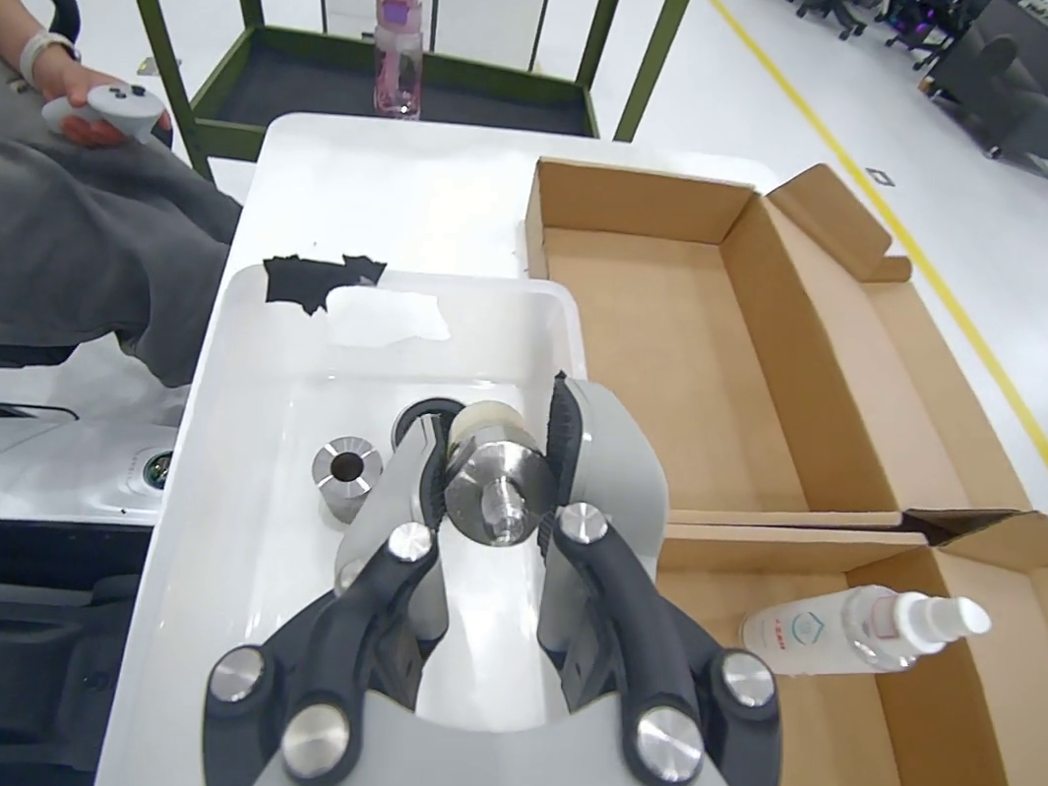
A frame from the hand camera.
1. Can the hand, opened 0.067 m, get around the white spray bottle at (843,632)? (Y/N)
Y
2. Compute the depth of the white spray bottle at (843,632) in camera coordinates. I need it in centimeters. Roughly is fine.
21
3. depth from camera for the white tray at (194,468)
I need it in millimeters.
207
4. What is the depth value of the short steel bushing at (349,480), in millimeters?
274
